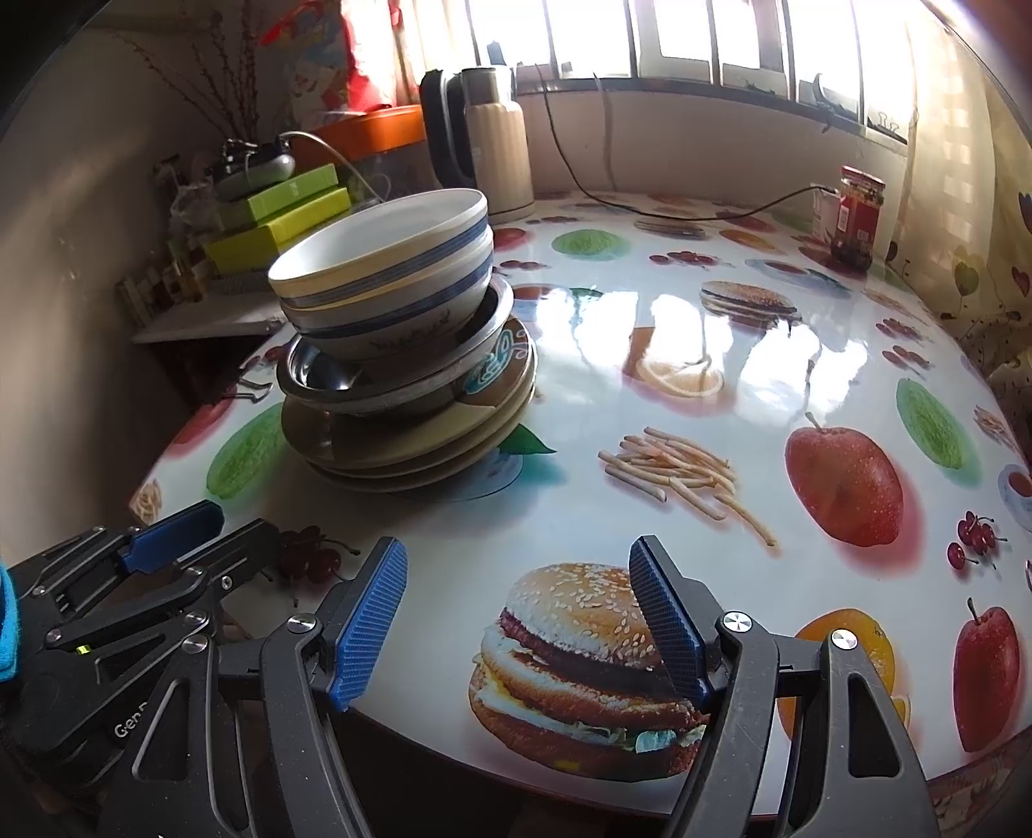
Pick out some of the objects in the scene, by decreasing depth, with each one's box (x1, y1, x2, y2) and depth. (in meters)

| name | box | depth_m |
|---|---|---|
| orange lidded container | [291, 105, 437, 204] | 0.504 |
| green box | [204, 188, 351, 275] | 0.430 |
| green box | [218, 164, 339, 231] | 0.391 |
| beige electric kettle | [420, 66, 533, 224] | 0.379 |
| metal bowl | [277, 276, 513, 419] | 0.181 |
| brown plate | [283, 317, 535, 472] | 0.175 |
| white bowl | [302, 253, 492, 377] | 0.156 |
| white bowl | [281, 229, 493, 336] | 0.144 |
| white bowl | [269, 189, 488, 309] | 0.134 |

